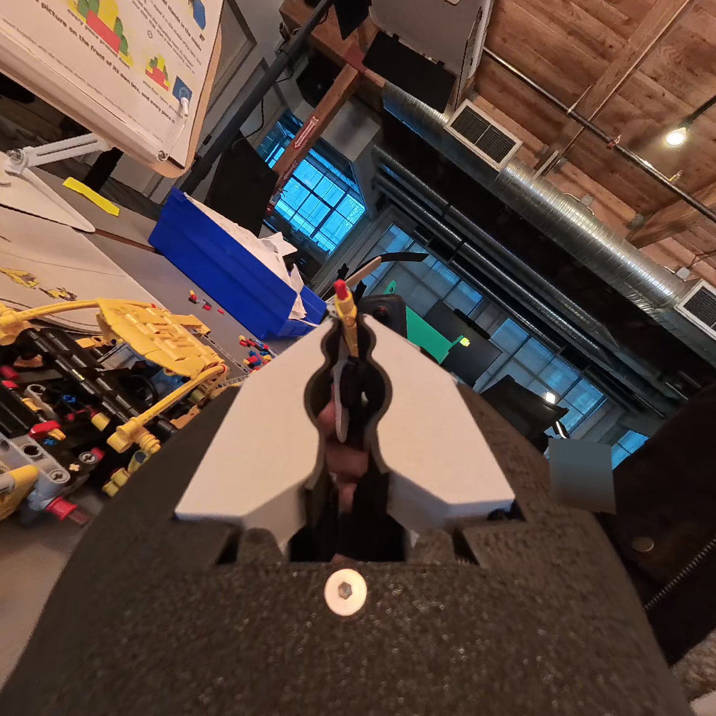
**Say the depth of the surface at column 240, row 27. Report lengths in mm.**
About 3989 mm from the camera.

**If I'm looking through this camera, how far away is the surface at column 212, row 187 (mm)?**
The surface at column 212, row 187 sits about 1265 mm away.

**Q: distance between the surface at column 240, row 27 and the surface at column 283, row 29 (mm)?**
My estimate is 744 mm.

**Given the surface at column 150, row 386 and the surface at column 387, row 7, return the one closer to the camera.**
It looks like the surface at column 150, row 386 is nearer.

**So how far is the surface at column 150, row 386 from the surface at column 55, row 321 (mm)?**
Best guess: 109 mm.

